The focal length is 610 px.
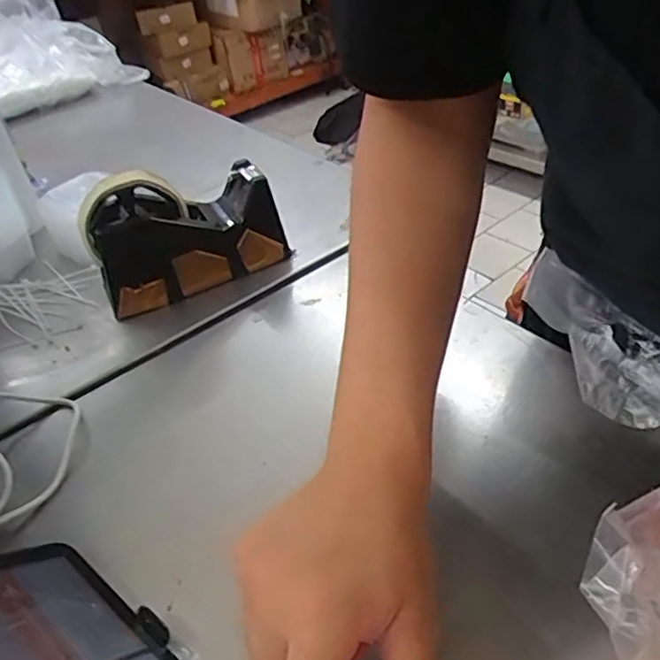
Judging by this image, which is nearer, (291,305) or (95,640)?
(95,640)

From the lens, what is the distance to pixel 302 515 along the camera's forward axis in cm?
25.2

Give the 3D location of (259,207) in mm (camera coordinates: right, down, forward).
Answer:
(-60, -104, 519)

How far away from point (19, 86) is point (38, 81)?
0.031 meters

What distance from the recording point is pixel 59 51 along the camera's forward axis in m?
1.015

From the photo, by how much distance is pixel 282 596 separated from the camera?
21.7 centimetres

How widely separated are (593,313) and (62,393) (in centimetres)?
36.6

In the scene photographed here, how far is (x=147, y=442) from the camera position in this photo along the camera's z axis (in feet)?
1.333

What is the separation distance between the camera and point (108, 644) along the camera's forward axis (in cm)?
27.6

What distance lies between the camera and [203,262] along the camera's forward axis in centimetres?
51.5

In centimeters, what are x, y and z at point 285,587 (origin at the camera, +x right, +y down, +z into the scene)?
(-1.6, 9.3, 22.0)

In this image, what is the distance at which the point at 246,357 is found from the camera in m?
0.458

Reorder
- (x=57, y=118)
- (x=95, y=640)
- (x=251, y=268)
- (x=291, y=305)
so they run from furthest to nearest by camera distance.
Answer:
(x=57, y=118), (x=251, y=268), (x=291, y=305), (x=95, y=640)

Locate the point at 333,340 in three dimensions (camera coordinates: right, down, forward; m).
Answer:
(0.003, 0.008, 0.459)

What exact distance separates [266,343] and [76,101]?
76.3cm

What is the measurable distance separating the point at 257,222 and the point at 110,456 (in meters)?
0.230

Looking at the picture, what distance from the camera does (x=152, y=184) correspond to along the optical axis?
1.624 ft

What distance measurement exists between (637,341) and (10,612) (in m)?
0.361

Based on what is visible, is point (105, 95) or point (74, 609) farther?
point (105, 95)

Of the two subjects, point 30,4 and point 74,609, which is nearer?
point 74,609

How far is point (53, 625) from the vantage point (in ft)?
0.906

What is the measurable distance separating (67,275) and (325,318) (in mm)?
264

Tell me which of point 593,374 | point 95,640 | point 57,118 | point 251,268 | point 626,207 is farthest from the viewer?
point 57,118
